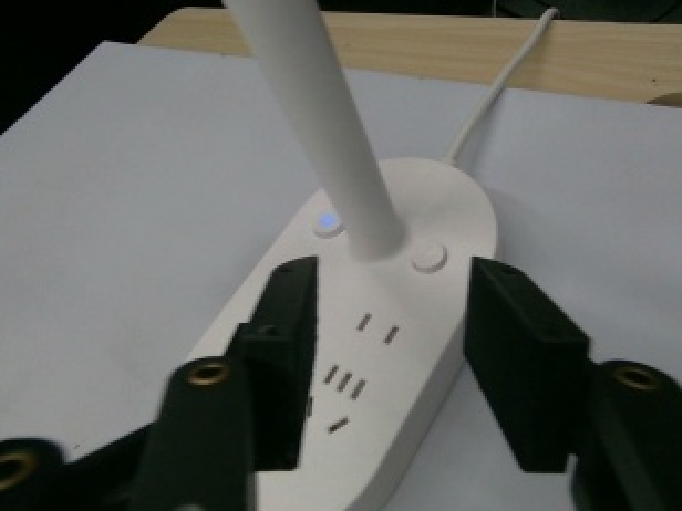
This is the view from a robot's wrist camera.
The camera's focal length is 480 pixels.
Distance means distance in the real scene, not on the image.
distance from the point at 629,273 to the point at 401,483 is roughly 0.125 m
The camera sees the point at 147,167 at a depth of 0.361 m.
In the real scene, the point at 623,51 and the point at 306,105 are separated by 0.252 m, point to point.
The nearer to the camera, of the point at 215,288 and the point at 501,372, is the point at 501,372.
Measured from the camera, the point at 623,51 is 0.294 m away.
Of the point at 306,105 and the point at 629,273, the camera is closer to the point at 306,105.
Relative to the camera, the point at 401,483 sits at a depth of 0.179 m.
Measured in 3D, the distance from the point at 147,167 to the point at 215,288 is 0.147 m.
